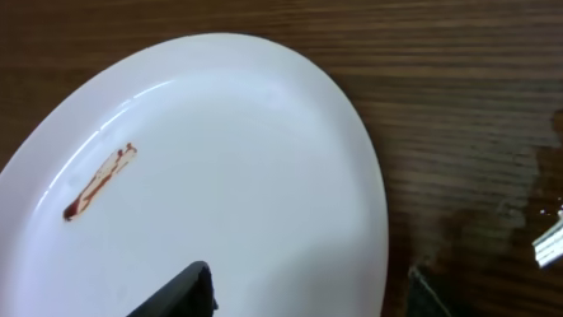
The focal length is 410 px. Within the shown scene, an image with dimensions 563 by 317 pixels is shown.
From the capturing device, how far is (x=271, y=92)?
6.98 inches

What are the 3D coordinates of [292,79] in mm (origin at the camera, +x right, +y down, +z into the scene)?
(5, -32, 168)

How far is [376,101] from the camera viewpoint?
0.536 ft

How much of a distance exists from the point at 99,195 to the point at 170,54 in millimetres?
76

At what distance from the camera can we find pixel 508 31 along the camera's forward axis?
0.148 meters

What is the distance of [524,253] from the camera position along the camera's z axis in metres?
0.129

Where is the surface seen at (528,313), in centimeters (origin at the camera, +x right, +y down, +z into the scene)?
(7.7, 4.8, 12.5)

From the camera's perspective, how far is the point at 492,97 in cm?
14.5

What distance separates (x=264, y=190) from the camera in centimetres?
17.1

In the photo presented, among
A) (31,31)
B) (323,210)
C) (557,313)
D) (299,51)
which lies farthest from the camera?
(31,31)

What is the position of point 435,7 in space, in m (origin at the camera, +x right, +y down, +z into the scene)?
(0.063, -0.062, 0.163)

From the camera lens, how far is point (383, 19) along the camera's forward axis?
17.1 centimetres

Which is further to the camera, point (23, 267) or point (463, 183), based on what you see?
point (23, 267)

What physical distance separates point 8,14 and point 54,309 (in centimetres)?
22.3

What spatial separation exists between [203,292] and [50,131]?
0.156 m

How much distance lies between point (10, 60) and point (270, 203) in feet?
0.743

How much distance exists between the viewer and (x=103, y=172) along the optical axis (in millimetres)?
208

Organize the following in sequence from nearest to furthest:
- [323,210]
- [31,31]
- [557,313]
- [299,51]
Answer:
[557,313] < [323,210] < [299,51] < [31,31]

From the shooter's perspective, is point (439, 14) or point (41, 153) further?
point (41, 153)

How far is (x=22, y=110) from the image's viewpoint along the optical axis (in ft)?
0.861

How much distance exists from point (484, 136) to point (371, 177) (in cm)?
4.4

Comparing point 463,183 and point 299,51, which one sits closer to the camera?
point 463,183
